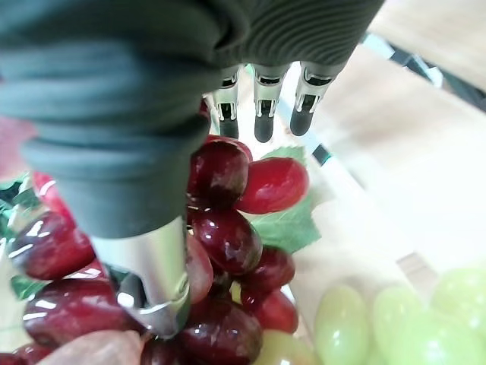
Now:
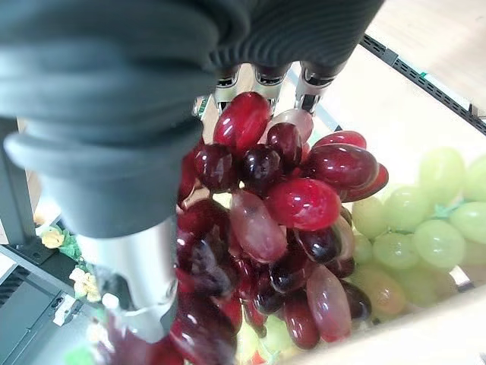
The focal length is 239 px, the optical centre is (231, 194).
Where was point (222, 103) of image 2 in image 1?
on the gripper
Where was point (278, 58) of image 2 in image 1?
on the gripper
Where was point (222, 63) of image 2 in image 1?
on the gripper
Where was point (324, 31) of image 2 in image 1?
on the gripper
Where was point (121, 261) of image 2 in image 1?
on the gripper
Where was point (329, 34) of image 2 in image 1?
on the gripper
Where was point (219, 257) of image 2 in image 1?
moved
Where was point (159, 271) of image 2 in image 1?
on the gripper
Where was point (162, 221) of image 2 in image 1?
on the gripper
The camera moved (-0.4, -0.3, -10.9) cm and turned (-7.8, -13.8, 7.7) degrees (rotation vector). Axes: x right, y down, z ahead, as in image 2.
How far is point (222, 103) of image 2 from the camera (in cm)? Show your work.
Match in image 1: it moves with the camera, so can't triangulate
Estimated depth ≈ 13.4 cm
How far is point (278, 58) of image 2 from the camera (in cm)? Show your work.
Match in image 1: it moves with the camera, so can't triangulate
Estimated depth ≈ 7.3 cm
